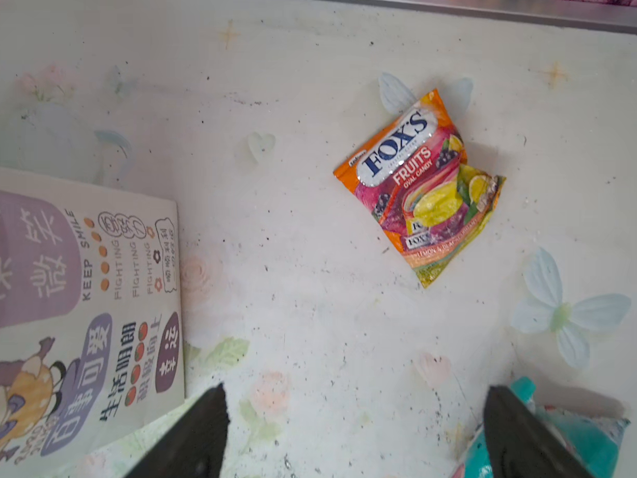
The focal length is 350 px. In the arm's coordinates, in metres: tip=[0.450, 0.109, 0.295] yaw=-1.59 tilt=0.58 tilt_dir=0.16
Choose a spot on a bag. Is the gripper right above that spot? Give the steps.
Bag: at (29, 308)
Going straight down, the gripper lands at: (382, 287)
Offset right in the image: about -0.195 m
Offset up in the image: about 0.008 m (measured parallel to the ground, though from here the point appears below the landing spot)
Image right, in the arm's axes = (cos(yaw), sin(yaw)) = (cos(-1.59), sin(-1.59)) = (-0.019, -1.000)
Image up, in the arm's axes = (-sin(yaw), cos(yaw)) = (1.000, -0.019)
Move = offset right * image right + offset up * image up = -0.195 * (-0.019, -1.000) + 0.008 * (1.000, -0.019) = (0.012, 0.195) m
Target = tip + move = (0.450, 0.109) + (0.012, 0.195) = (0.462, 0.304) m
Length of the move = sqrt(0.012^2 + 0.195^2) = 0.195 m
Lined up (within 0.02 m)? 0.195 >= 0.02, so no
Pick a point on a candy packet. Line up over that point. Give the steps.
Candy packet: at (418, 185)
Going straight down, the gripper lands at: (382, 287)
Offset right in the image: about 0.037 m
Offset up in the image: about 0.097 m
Image right, in the arm's axes = (cos(yaw), sin(yaw)) = (cos(-1.59), sin(-1.59)) = (-0.019, -1.000)
Image up, in the arm's axes = (-sin(yaw), cos(yaw)) = (1.000, -0.019)
Move = offset right * image right + offset up * image up = 0.037 * (-0.019, -1.000) + 0.097 * (1.000, -0.019) = (0.096, -0.039) m
Target = tip + move = (0.450, 0.109) + (0.096, -0.039) = (0.546, 0.070) m
Length of the move = sqrt(0.096^2 + (-0.039)^2) = 0.104 m
Lined up already (within 0.02 m)? 0.104 >= 0.02, so no
